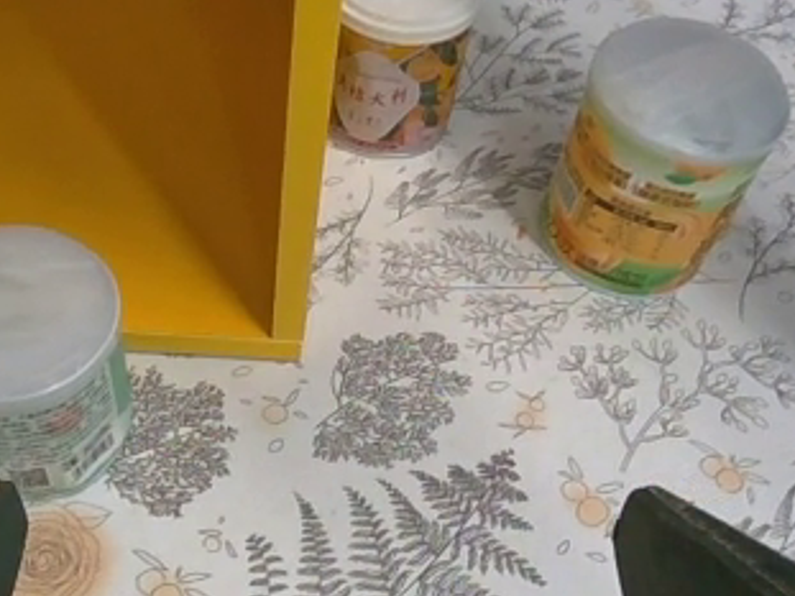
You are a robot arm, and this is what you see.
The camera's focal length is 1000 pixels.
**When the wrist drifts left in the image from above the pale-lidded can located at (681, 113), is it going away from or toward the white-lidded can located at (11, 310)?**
Toward

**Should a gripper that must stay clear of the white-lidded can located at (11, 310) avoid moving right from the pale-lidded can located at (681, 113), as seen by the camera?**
No

